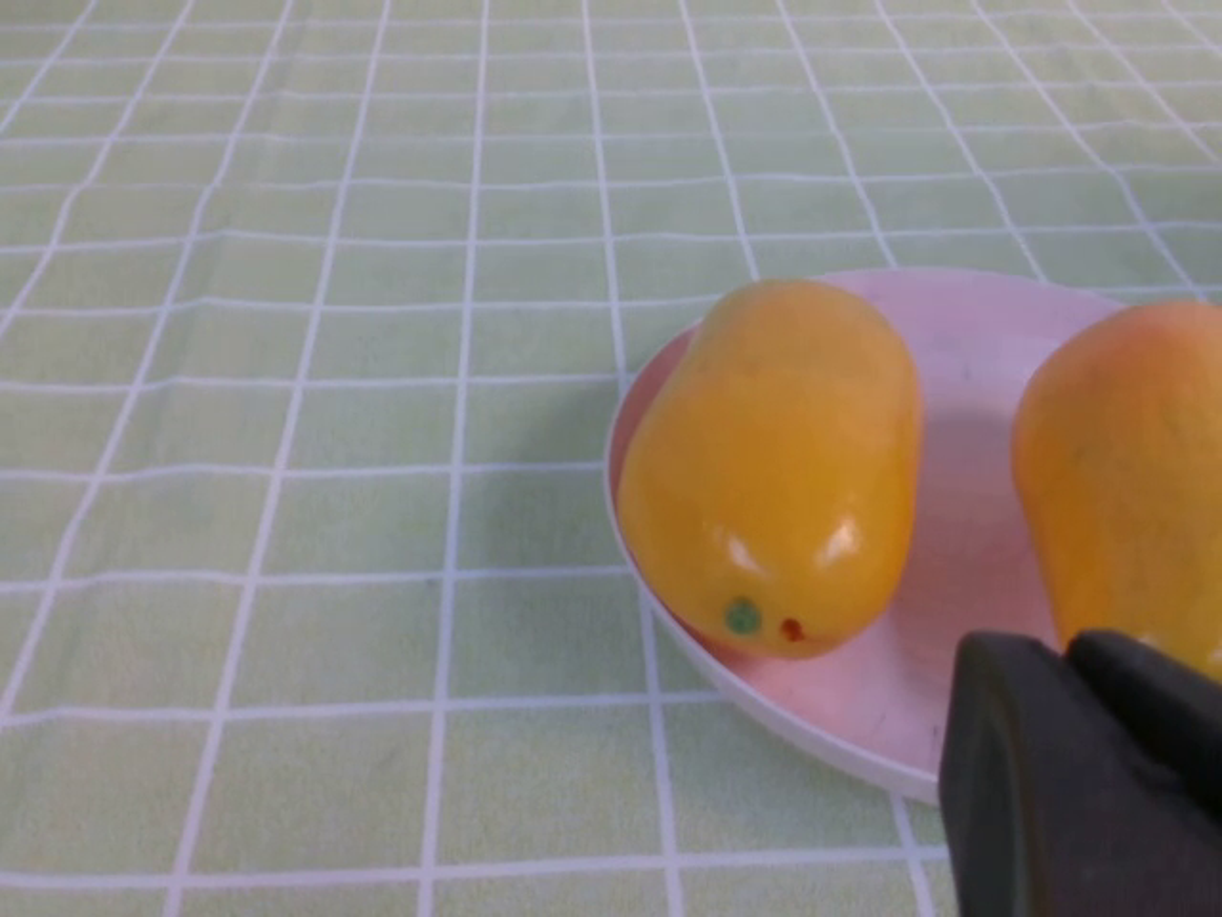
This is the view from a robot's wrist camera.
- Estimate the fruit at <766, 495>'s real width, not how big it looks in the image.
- 0.061 meters.
